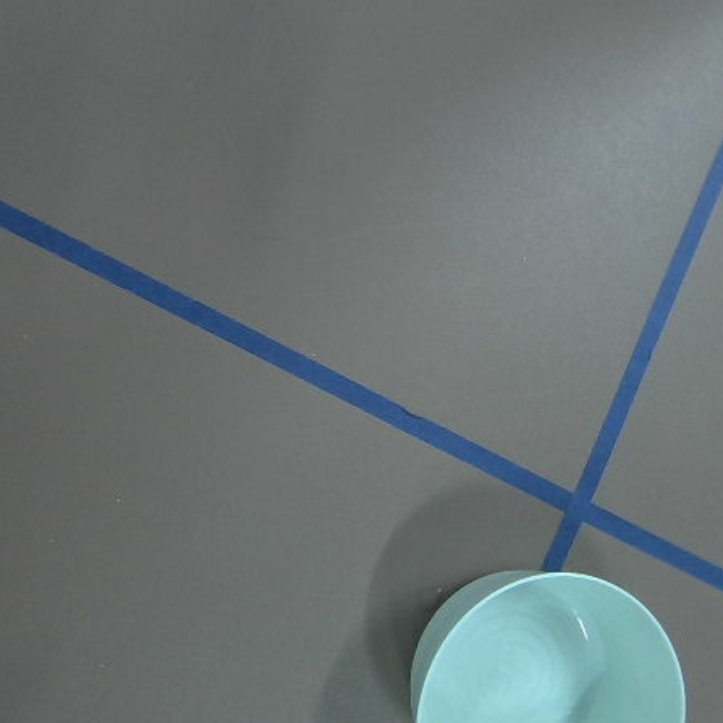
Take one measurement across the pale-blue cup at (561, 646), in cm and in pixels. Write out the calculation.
True span ≈ 10.6 cm
Edges: (418, 646), (672, 646)
Span in pixels = 672 − 418 = 254 px
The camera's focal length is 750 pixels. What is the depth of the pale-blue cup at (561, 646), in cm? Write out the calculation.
Distance from the camera = focal length × true span ÷ span in pixels = 750 × 10.6 ÷ 254 = 31.3 cm
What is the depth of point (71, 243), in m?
0.325
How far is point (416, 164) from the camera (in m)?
0.351
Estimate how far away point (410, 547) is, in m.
0.345
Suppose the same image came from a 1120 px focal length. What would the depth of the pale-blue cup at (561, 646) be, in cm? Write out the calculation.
Distance from the camera = focal length × true span ÷ span in pixels = 1120 × 10.6 ÷ 254 = 46.7 cm
